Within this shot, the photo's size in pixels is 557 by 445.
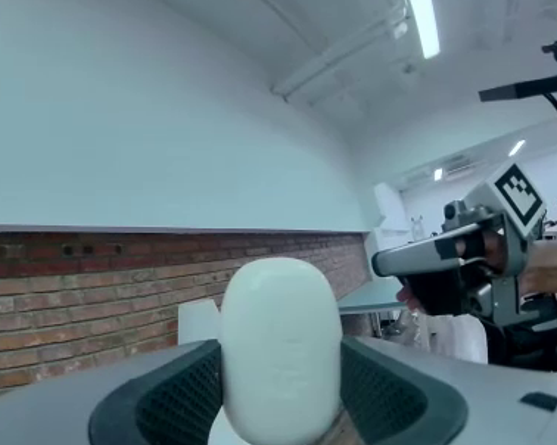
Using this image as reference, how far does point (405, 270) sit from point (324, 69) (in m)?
2.141

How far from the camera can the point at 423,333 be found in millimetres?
2169

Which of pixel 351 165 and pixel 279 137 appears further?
pixel 351 165

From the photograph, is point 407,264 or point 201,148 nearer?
point 407,264

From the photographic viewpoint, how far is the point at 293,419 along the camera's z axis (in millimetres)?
74

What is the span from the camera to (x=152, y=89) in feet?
3.040

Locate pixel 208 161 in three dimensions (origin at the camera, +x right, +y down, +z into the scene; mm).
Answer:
(-357, -316, 1100)

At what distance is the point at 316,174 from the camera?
81.43 inches

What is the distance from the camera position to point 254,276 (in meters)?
0.096

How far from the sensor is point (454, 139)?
7.857 feet

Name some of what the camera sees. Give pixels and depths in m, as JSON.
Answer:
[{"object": "soap", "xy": [280, 351], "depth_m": 0.085}]

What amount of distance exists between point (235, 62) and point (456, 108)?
2818mm

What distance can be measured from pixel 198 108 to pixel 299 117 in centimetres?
132.9

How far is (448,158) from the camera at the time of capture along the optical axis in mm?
2532

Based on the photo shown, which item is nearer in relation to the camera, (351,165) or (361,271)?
(361,271)

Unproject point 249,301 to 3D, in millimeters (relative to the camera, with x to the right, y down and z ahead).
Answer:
(-13, 34, 92)

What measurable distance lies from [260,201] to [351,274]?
161.2 centimetres

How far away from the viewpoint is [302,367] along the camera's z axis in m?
0.083
